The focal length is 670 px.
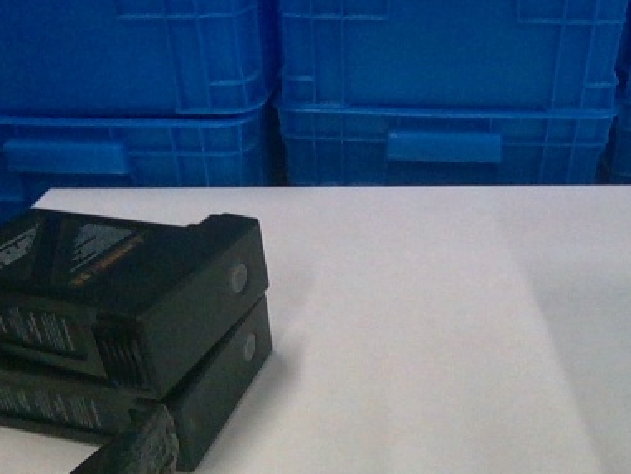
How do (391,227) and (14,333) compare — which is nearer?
(14,333)

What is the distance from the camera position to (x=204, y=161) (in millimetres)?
585

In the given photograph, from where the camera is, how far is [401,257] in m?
0.466

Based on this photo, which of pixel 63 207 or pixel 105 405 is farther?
pixel 63 207

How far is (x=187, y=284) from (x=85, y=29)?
0.345 m

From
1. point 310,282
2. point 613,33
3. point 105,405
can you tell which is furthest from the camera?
point 613,33

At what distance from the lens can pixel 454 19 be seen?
0.548 metres

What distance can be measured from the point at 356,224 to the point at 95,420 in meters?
0.260

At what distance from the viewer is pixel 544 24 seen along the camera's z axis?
1.777 feet

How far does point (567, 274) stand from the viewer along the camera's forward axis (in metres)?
0.434

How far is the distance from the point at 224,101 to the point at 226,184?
7.3 centimetres

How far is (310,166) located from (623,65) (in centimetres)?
30.6

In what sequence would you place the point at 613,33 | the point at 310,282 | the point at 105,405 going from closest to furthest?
the point at 105,405, the point at 310,282, the point at 613,33

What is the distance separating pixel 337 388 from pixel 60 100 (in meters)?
0.375

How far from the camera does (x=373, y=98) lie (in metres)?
0.593

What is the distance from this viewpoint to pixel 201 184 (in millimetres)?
598

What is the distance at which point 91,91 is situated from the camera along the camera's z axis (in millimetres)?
576

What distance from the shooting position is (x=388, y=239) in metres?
0.488

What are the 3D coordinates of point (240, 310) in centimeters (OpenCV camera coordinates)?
(-3.5, 3.6, 32.8)

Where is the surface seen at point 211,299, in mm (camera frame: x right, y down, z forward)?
(-45, 28, 301)

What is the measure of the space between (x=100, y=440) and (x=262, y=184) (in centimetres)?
34.5

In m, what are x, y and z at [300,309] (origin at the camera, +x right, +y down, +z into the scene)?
(-0.009, 0.045, 0.417)

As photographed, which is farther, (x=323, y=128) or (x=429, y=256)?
(x=323, y=128)
